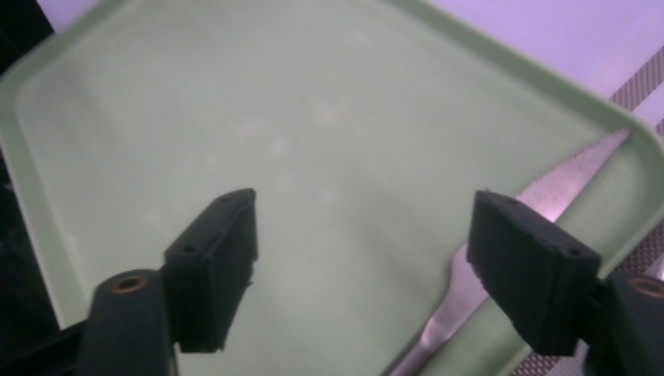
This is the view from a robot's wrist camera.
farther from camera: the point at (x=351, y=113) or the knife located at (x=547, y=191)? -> point at (x=351, y=113)
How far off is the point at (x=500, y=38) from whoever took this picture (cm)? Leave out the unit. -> 19.6
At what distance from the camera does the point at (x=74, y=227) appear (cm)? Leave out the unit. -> 21.1
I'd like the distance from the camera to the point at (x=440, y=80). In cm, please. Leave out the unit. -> 19.0
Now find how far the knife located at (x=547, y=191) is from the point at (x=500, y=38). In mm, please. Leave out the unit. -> 99
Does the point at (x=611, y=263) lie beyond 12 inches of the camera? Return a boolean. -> False
